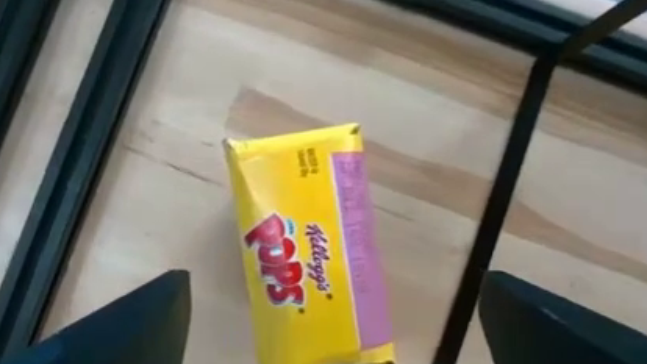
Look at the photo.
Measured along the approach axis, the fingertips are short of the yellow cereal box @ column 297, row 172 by 0.043 m.
